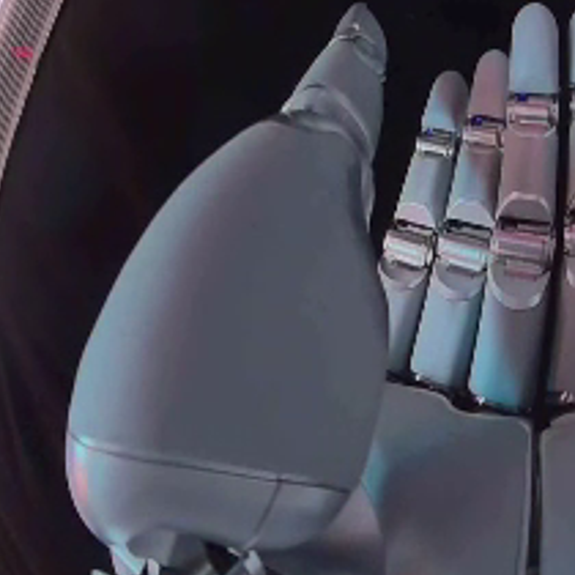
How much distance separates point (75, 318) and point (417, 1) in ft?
2.806

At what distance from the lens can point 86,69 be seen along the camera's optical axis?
2.819ft

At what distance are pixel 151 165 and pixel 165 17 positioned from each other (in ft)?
0.966

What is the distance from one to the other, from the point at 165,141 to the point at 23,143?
0.669 metres

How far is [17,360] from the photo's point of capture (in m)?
0.891

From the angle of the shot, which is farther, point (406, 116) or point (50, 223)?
point (50, 223)

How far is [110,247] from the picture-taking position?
746 millimetres

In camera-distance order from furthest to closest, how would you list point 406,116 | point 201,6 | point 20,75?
point 20,75
point 201,6
point 406,116

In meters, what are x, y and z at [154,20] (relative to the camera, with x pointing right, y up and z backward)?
(-0.330, 0.480, -0.753)

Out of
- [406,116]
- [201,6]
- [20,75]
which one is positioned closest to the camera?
[406,116]

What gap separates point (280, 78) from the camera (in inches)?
23.20

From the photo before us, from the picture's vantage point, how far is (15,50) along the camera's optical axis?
0.929m

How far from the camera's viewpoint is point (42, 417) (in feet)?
2.705

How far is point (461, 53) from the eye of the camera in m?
0.453

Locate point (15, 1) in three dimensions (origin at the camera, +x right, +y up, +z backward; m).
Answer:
(-0.933, 0.664, -0.889)

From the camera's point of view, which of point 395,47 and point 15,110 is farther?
point 15,110

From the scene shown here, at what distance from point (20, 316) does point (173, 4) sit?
77.0cm

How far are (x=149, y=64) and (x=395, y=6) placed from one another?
0.549 metres

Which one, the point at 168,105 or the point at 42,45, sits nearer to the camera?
the point at 168,105

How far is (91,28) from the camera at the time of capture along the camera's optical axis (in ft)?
2.872

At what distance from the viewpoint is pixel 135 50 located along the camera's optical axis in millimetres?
772

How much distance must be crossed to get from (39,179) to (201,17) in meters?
0.599

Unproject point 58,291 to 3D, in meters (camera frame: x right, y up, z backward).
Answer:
(-0.543, -0.035, -0.818)
